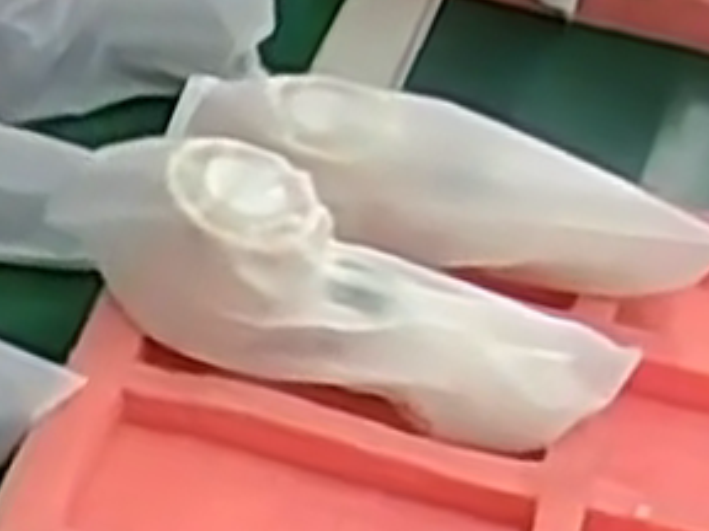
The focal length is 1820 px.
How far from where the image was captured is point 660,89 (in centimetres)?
91.6

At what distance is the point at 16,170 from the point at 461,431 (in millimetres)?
203

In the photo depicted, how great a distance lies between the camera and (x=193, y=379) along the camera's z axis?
60.5 cm

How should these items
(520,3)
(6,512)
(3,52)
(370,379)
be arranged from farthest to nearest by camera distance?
(520,3) > (3,52) > (370,379) > (6,512)

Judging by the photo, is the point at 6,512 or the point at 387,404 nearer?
the point at 6,512

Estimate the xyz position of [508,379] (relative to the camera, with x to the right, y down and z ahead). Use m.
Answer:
(0.050, 0.038, 0.600)

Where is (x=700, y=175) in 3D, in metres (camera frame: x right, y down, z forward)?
(0.167, -0.043, 0.894)

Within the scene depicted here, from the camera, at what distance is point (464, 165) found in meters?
0.656

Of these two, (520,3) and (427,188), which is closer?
(427,188)

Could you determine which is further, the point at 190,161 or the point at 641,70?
the point at 641,70

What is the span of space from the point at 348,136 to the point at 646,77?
0.984 ft

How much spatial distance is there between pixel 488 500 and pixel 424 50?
0.385m

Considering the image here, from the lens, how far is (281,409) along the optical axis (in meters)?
0.604

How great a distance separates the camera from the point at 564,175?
665 millimetres

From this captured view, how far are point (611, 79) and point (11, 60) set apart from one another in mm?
321

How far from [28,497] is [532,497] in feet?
0.532

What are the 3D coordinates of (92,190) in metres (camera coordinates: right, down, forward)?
(-0.088, -0.025, 0.610)

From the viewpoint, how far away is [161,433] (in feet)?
1.978

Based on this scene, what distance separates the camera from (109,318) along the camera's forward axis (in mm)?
624

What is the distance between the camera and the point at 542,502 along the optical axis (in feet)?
1.936

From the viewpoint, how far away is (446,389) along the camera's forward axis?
596 mm

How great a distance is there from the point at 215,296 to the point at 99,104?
204 mm

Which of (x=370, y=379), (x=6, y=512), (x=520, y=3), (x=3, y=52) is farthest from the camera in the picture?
(x=520, y=3)
